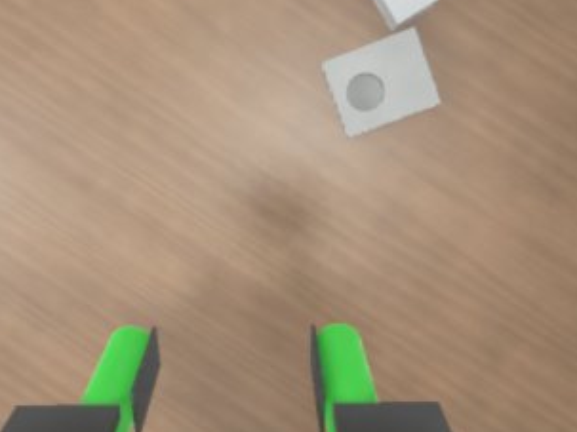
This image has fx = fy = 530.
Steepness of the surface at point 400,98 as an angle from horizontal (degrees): 0
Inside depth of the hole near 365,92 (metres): 0.011
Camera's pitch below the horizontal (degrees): 83
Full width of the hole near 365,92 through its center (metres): 0.031
